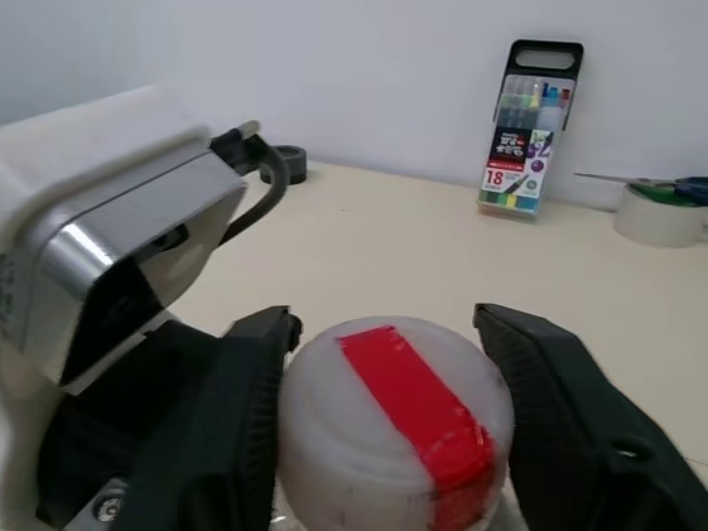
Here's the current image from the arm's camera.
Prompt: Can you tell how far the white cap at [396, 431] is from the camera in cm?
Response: About 7.4 cm

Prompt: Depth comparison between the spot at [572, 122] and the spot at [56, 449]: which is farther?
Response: The spot at [572, 122]

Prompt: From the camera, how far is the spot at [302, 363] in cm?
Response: About 8.7 cm

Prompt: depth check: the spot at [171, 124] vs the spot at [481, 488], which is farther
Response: The spot at [171, 124]

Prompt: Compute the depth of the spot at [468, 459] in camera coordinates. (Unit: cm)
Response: About 7.1 cm

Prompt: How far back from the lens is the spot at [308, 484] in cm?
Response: About 7.5 cm

